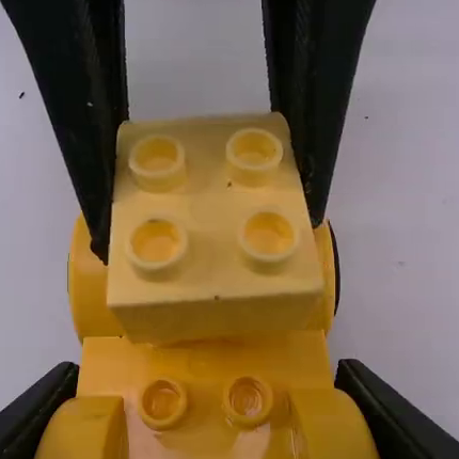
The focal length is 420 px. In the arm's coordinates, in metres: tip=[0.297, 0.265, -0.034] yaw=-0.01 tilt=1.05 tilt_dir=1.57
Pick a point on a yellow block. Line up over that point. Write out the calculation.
Yellow block: at (214, 258)
Spot straight below the gripper: (214, 385)
Gap right in the image: about 0.001 m
Gap up in the image: about 0.008 m
Image right, in the arm's axes = (cos(yaw), sin(yaw)) = (cos(-0.01), sin(-0.01)) = (1.000, -0.010)
Image up, in the arm's axes = (-sin(yaw), cos(yaw)) = (0.010, 1.000)
Move = gap right * image right + gap up * image up = 0.001 * (1.000, -0.010) + 0.008 * (0.010, 1.000) = (0.001, 0.008) m
New position = tip + move = (0.297, 0.265) + (0.001, 0.008) = (0.298, 0.273) m
Length of the move = sqrt(0.001^2 + 0.008^2) = 0.008 m
Lined up before moving (within 0.02 m)? 0.008 < 0.02, so yes
